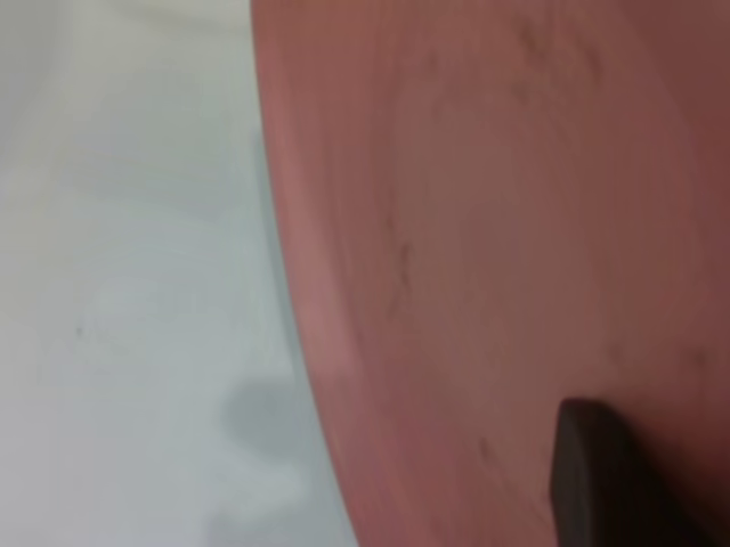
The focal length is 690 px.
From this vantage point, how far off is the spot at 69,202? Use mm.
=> 309 mm
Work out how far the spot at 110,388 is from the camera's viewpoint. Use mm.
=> 301 mm
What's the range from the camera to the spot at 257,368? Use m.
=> 0.313 m
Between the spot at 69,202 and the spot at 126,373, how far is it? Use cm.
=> 8.0 cm
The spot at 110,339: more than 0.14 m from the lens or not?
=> yep
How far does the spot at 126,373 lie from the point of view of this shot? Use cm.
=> 30.3 cm
